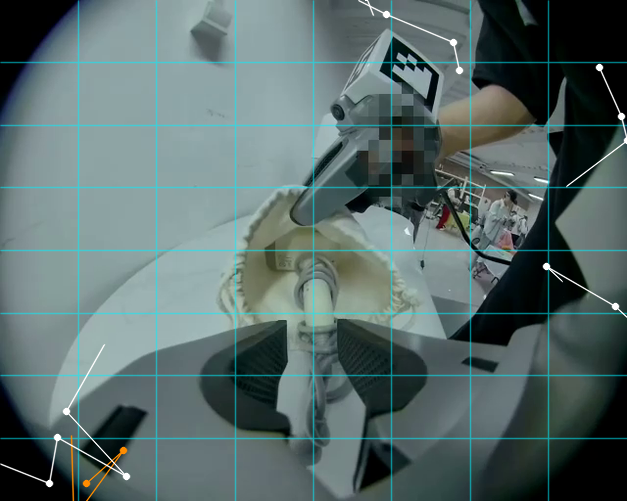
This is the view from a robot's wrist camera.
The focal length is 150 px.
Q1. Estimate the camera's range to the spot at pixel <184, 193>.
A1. 26.8 cm

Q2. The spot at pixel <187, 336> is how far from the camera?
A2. 13.3 cm

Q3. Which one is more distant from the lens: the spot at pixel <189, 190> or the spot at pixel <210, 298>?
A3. the spot at pixel <189, 190>

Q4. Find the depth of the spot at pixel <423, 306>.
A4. 20.7 cm

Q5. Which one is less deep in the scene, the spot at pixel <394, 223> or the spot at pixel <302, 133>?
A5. the spot at pixel <394, 223>

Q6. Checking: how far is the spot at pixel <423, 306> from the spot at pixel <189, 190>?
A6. 54.3 cm

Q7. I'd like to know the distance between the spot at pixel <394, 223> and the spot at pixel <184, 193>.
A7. 68.3 cm

